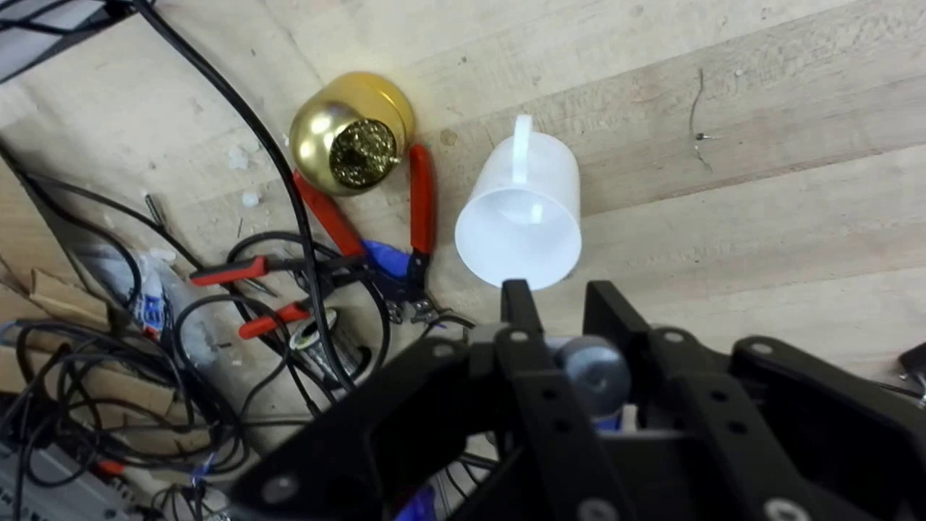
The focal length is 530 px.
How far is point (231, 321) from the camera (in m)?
0.520
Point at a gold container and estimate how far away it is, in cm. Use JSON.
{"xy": [351, 131], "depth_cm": 30.9}
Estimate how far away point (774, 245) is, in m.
0.371
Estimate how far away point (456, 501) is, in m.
0.650
